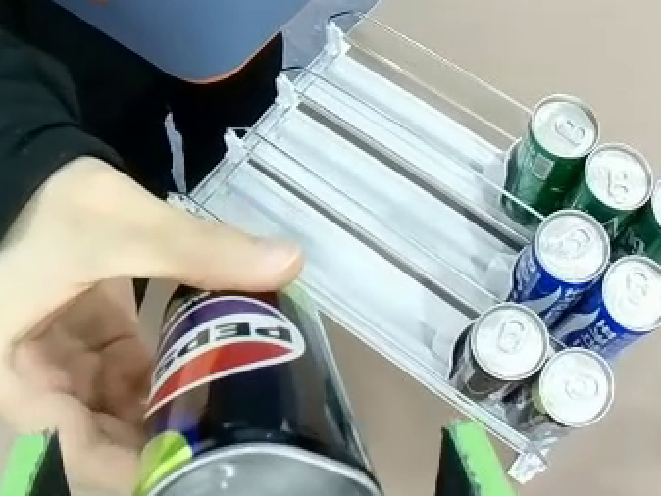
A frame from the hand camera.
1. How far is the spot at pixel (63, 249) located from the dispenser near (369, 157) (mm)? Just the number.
451
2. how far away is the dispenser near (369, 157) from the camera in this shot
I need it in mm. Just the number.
631
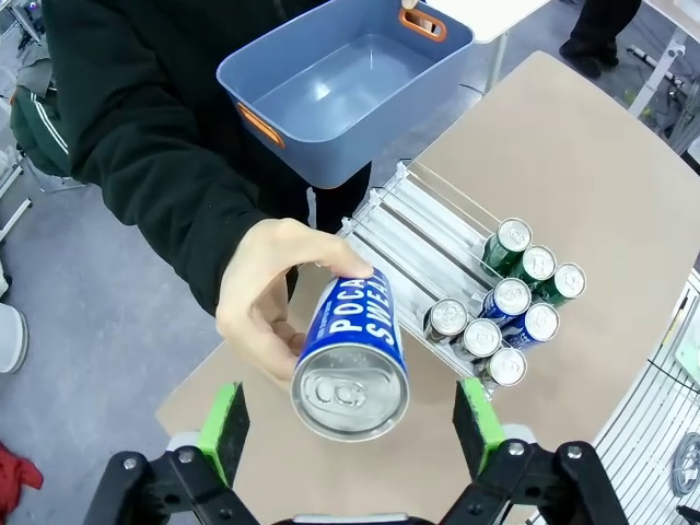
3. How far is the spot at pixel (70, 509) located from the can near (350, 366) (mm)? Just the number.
2208
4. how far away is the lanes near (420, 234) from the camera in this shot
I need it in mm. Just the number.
687
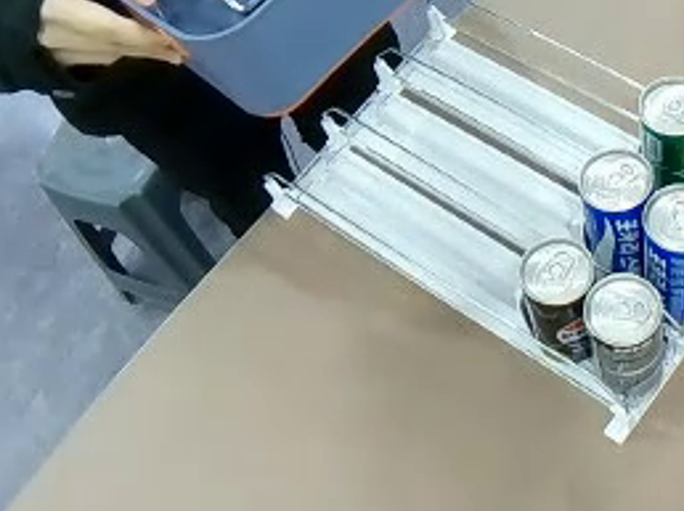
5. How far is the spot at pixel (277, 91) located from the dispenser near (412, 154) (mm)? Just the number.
220
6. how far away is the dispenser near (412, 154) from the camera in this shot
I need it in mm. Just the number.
847
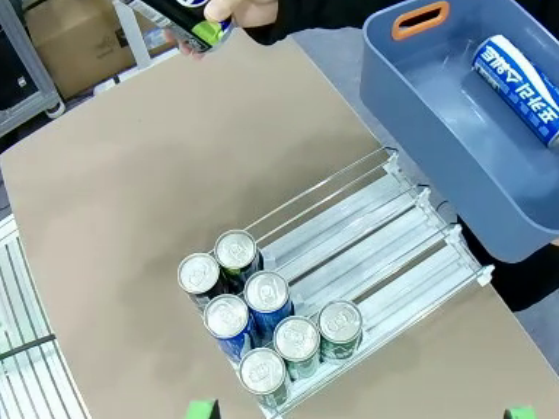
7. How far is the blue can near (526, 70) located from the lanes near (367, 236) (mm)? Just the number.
349
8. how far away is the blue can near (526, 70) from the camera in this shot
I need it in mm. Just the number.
500
